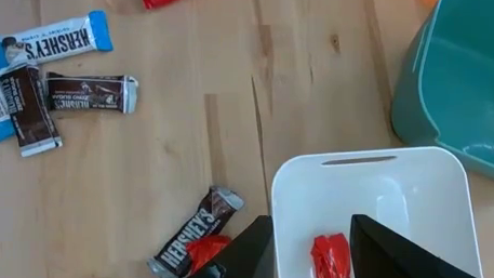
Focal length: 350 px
The axial distance from the jaws to the white bin seen at <401, 186> is 19.4 centimetres.
The remaining forward travel before the fingers are even with the dark brown candy bar seen at <221, 203> is 16.4 centimetres.
From the hand's current position, the dark brown candy bar seen at <221, 203> is to the left.
To bring the tool in line with the white bin seen at <401, 186>, nudge it right.
